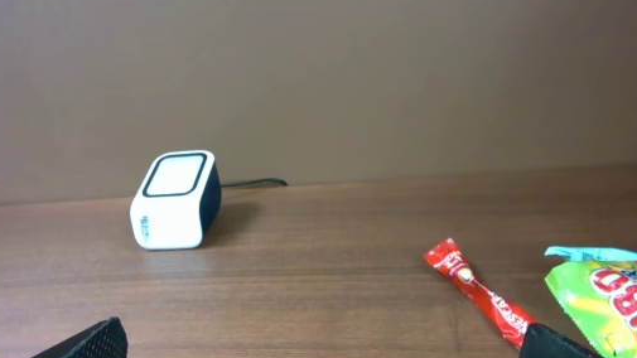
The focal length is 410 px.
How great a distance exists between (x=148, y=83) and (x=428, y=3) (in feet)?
1.331

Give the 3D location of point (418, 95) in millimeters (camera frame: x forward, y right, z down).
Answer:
(579, 141, -118)

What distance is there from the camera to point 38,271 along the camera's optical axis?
496mm

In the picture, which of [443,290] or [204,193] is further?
[204,193]

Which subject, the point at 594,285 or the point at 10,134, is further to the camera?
the point at 10,134

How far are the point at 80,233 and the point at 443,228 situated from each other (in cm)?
49.5

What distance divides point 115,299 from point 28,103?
0.390m

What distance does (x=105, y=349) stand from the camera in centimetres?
8.6

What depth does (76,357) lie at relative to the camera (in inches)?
2.97

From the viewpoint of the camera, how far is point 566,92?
1.839 ft

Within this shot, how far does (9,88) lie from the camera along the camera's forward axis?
0.622 m

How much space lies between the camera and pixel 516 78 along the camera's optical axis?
0.558m

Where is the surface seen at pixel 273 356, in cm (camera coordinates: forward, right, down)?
(33.5, -3.7, 14.7)

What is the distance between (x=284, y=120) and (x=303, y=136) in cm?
3.7

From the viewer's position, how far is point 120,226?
0.588 meters

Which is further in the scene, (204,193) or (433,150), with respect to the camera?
(433,150)

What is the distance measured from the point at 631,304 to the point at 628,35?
0.402 meters

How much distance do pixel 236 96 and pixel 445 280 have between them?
387mm

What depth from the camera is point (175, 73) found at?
593 mm

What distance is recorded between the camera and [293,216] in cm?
55.8

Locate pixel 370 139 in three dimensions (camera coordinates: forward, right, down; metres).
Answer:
(0.612, 0.078, -0.059)

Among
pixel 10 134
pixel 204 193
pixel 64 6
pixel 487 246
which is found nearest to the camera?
pixel 487 246

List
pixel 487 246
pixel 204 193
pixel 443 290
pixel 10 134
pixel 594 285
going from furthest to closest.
pixel 10 134 → pixel 204 193 → pixel 487 246 → pixel 443 290 → pixel 594 285
